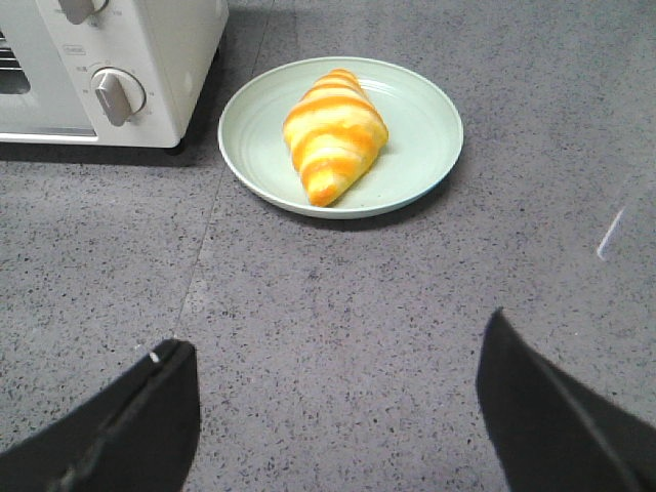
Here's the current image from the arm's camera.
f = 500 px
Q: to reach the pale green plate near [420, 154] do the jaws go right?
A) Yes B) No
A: A
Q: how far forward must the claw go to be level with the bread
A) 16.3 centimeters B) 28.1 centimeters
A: B
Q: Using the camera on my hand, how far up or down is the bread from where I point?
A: Up by 0.9 centimeters
